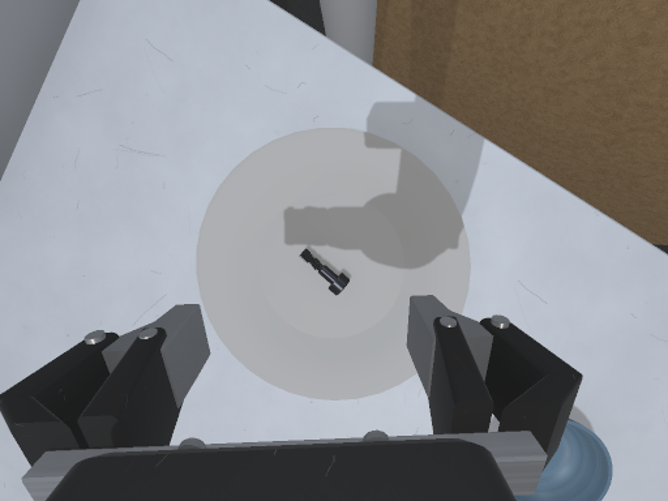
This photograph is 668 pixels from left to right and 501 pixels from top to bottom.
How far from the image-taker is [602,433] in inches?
10.10

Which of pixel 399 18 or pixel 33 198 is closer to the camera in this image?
pixel 33 198

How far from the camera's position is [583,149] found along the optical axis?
67.0 centimetres

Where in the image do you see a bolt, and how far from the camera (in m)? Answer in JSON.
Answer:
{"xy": [334, 279], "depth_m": 0.247}

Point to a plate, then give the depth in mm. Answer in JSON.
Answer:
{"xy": [351, 232], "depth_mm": 255}

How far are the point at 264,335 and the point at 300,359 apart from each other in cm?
4.0

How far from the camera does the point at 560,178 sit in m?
0.841

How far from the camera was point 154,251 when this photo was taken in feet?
0.916

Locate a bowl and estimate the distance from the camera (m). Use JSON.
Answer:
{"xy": [576, 469], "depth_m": 0.253}

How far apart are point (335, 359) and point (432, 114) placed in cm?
23.2

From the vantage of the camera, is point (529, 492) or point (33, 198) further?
point (33, 198)

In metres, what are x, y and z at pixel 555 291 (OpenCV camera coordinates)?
(0.192, 0.036, 0.248)

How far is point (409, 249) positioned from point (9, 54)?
14.89 inches

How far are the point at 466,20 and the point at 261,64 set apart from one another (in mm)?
506

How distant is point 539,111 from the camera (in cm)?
64.4

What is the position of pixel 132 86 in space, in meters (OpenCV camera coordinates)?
(-0.187, -0.152, 0.264)

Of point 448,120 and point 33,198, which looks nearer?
point 448,120

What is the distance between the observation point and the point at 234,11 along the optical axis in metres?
0.249

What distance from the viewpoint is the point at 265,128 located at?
257 millimetres

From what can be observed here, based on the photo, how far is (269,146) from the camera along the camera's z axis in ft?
0.775
